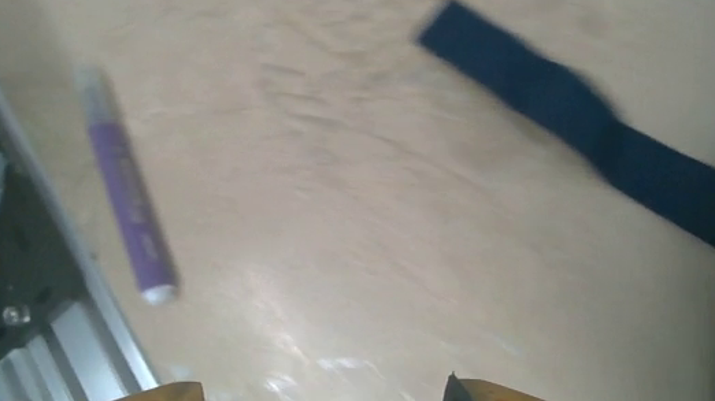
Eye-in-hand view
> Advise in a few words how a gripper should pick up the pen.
Grip across the middle of its barrel.
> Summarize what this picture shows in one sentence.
A blurry view of a beige surface with a purple pen on the left, a dark blue strip at the upper right, and part of a silver metal structure at the lower left.
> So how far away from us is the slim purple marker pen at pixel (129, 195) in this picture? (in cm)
Roughly 26.8 cm
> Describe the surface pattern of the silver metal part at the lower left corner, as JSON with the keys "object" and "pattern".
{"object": "silver metal part", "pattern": "parallel ridges or grooves"}
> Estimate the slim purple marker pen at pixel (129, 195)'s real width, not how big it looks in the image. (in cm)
Roughly 1.9 cm
